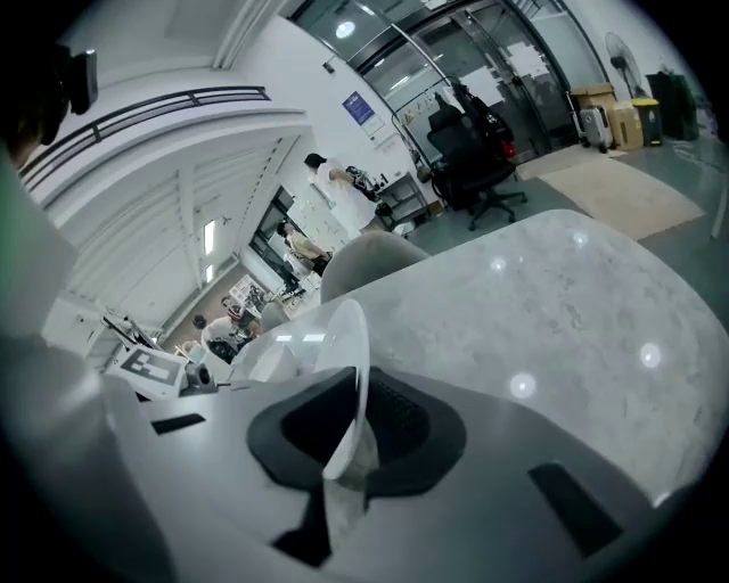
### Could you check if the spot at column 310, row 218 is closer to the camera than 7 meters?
yes

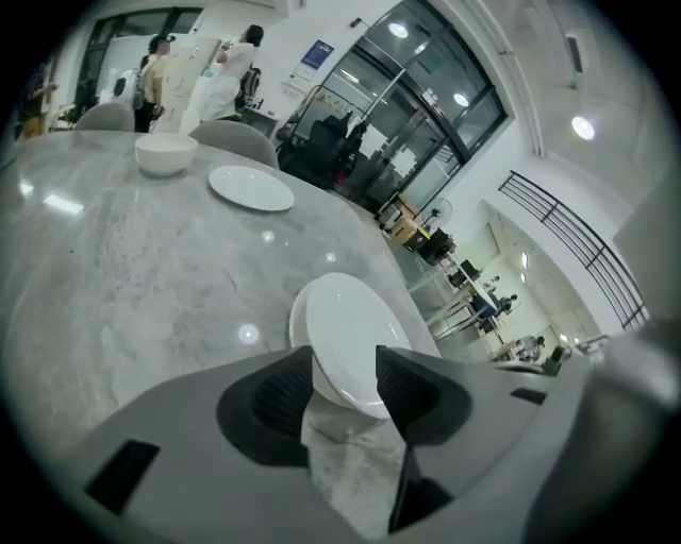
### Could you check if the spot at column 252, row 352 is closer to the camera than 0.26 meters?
yes

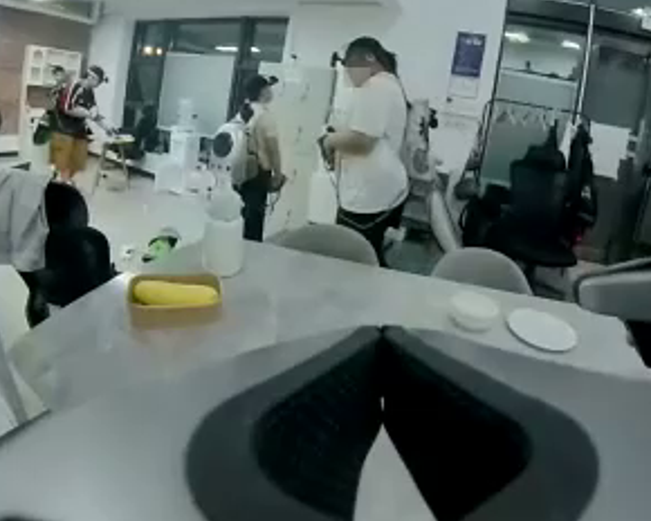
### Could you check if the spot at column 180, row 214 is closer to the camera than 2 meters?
no

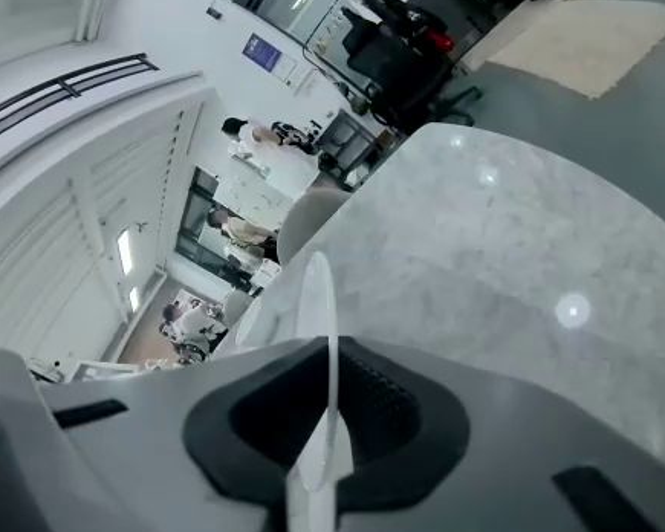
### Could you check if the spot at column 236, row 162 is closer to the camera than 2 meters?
no

